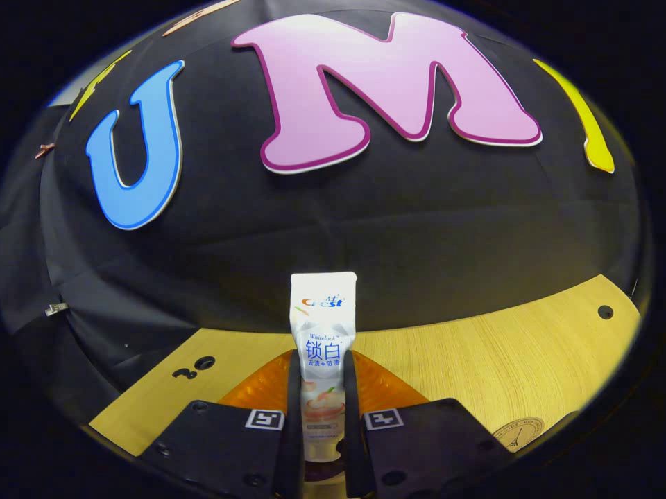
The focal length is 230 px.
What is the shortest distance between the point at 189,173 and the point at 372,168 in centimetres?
23.7

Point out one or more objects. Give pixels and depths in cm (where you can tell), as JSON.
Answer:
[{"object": "toothpaste tube", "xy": [322, 326], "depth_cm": 12.6}, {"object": "round coaster", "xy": [517, 433]}, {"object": "desktop", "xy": [499, 353]}]

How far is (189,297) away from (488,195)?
553 millimetres

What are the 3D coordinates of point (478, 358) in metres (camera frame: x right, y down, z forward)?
(0.228, 0.186, 0.250)

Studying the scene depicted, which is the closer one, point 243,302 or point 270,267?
point 270,267

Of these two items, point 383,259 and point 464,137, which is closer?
point 464,137

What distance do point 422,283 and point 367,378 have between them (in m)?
0.249

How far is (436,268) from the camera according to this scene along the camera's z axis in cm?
29.7

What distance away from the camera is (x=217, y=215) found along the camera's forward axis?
10.84 inches

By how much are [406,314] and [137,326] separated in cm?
65.0

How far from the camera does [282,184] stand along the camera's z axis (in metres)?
0.246

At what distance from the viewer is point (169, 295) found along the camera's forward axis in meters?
0.378

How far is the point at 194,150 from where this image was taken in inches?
8.76

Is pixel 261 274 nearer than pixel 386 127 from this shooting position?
No

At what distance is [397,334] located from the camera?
36.5 centimetres

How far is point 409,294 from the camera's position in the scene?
0.328m

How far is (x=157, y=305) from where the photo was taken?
1.304ft

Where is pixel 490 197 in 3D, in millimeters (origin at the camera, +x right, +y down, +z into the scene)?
(204, -78, 229)
